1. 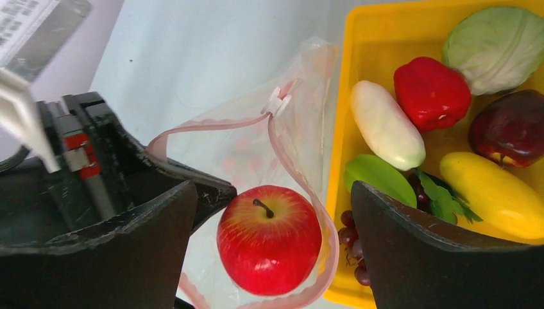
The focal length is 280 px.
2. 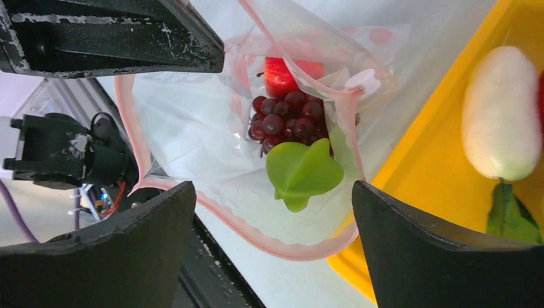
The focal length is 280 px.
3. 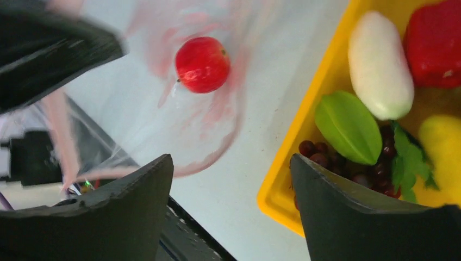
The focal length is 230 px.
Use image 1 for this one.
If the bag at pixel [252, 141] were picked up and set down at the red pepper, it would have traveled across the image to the right.
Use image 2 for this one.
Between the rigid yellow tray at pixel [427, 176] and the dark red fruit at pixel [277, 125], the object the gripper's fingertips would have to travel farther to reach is the rigid yellow tray.
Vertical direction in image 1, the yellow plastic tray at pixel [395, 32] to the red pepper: down.
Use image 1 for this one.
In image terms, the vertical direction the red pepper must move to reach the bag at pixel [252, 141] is down.
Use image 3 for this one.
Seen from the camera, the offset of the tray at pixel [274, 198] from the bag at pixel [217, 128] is 7.8 cm to the right, 9.1 cm down and 8.6 cm back.
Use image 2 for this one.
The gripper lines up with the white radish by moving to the right.
